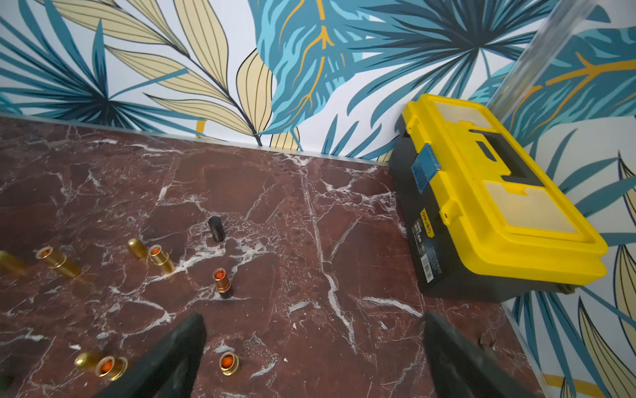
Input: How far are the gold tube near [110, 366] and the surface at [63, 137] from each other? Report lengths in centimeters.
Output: About 52.5 cm.
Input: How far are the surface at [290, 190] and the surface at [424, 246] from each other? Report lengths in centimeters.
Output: About 28.2 cm.
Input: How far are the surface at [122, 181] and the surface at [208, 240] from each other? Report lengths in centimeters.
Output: About 23.0 cm.
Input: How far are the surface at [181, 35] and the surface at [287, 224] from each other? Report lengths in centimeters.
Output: About 40.0 cm.
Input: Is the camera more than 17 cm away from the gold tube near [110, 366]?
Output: Yes.
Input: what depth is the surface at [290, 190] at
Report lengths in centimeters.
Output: About 49.5 cm.
